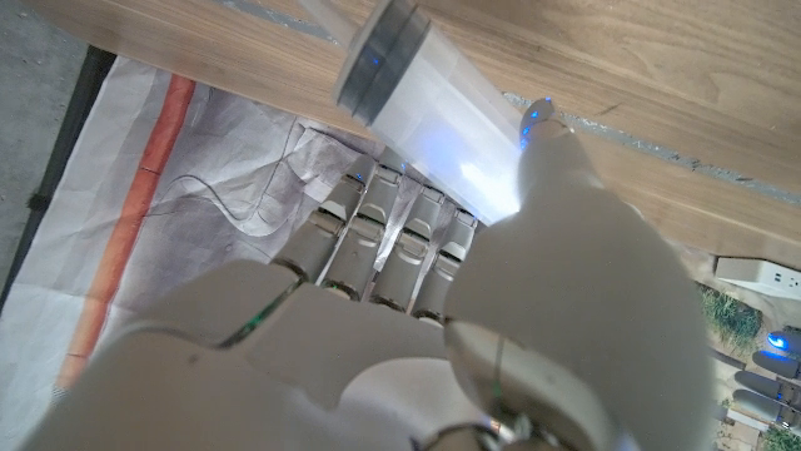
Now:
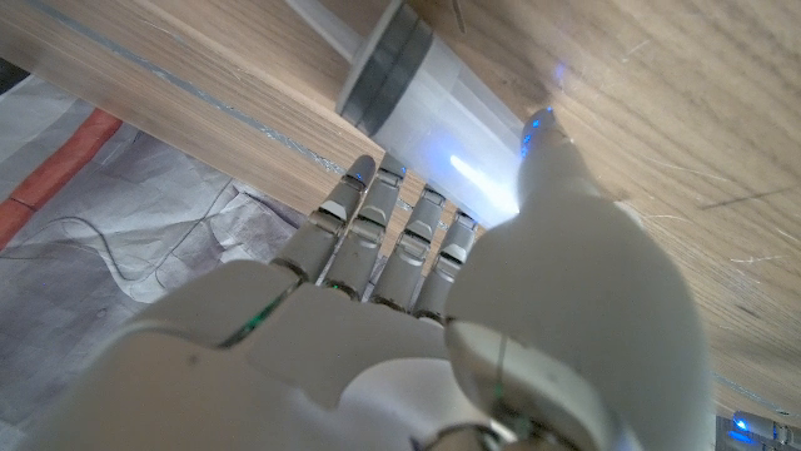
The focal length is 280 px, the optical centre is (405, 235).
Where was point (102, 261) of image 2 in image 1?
[216, 207]
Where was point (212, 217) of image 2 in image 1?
[288, 156]
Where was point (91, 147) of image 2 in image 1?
[180, 112]
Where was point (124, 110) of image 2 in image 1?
[195, 67]
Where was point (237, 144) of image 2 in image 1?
[301, 69]
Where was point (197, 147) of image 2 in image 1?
[263, 87]
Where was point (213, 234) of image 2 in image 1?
[293, 171]
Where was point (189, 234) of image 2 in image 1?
[274, 175]
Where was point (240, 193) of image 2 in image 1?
[307, 129]
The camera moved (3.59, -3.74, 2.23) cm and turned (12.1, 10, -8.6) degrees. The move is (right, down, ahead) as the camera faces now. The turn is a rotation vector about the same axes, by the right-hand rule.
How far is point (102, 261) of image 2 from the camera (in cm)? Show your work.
Same point in image 1: (216, 207)
Lens distortion: small
Corrected for the turn = (216, 207) rotated by (-12.1, -10, 8.6) degrees = (140, 231)
Parallax in x = 140 - 102 = 38 px
Pixels from centre = 140 - 405 = -265 px
Depth = (focal length · move right - pixels from centre · move ahead) / parallax = (280 · 3.59 - (-265) · 2.23) / 38 = (1005.2 - (-590.95)) / 38 = 1596.15 / 38 = 42.0 cm
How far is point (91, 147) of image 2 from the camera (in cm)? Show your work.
Same point in image 1: (180, 112)
Lens distortion: small, but non-square pixels can throw off triangulation
Estimated depth ≈ 44.5 cm
